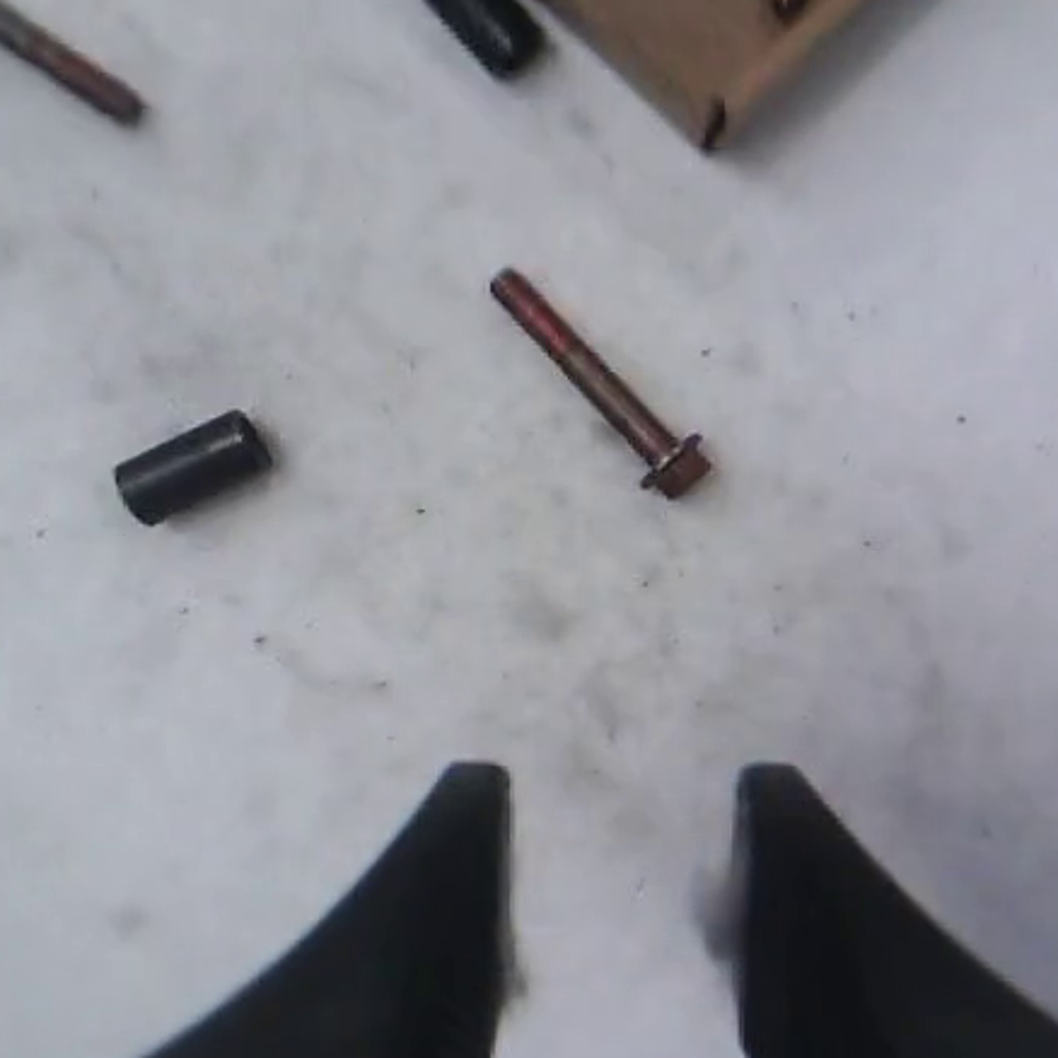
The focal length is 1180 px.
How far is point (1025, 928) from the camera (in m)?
0.307
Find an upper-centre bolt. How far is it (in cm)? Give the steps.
Position in the image: (600, 382)
Edges: (496, 300), (697, 485)
Apparent span = √((697 − 496)² + (485 − 300)²) = 273 px
Real span ≈ 7.0 cm
Distance = focal length × real span ÷ apparent span = 1180 × 7.0 ÷ 273 = 30.3 cm
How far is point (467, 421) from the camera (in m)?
0.306
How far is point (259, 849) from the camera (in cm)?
30.8
